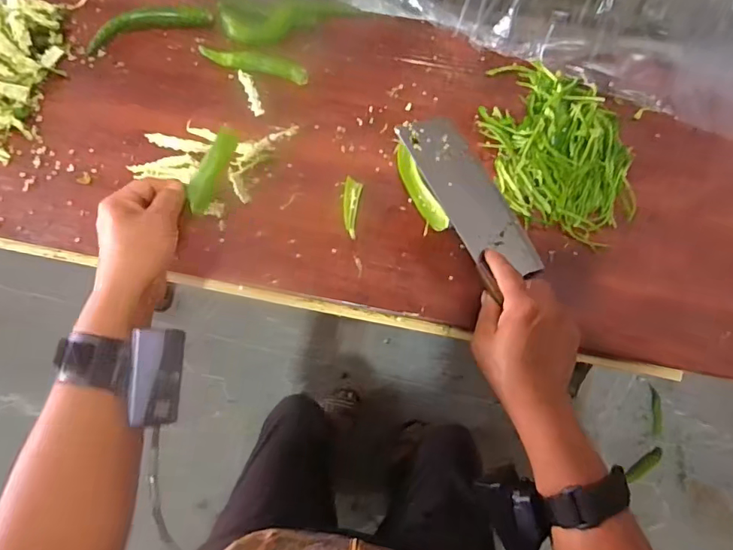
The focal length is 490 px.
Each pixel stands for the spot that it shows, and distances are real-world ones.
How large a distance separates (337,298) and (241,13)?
1.249ft

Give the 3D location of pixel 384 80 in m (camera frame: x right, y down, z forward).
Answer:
(0.021, -0.229, 0.594)

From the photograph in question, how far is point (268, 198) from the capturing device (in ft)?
1.698

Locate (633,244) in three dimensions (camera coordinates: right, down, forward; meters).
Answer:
(0.272, -0.031, 0.503)

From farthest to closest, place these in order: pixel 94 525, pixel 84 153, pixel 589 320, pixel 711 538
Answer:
pixel 711 538 → pixel 84 153 → pixel 589 320 → pixel 94 525

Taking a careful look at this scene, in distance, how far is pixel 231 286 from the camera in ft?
1.569

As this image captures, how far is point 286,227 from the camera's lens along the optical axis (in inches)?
19.85

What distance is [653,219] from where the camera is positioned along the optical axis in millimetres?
527

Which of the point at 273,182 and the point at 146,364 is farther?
the point at 273,182

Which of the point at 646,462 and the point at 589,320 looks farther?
the point at 646,462

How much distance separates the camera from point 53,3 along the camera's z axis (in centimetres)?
61.6

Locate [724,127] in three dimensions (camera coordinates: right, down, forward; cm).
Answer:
(40.7, -16.7, 56.6)

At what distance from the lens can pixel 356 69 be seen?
1.963ft

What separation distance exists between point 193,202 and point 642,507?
1168 millimetres

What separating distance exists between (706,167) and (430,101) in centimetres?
31.1

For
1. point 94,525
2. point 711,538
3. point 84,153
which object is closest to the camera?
point 94,525

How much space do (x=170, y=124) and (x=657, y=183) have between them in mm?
541

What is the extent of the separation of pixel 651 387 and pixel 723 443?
0.649 ft

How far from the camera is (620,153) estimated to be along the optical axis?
1.724 ft

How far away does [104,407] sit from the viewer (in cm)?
35.0

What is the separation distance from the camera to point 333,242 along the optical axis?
49.5cm

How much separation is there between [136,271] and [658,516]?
119.9 centimetres

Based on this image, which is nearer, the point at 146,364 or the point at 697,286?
the point at 146,364
